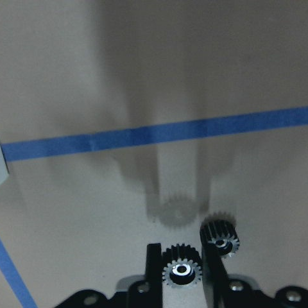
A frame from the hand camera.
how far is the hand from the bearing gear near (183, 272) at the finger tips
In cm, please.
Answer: 1.0 cm.
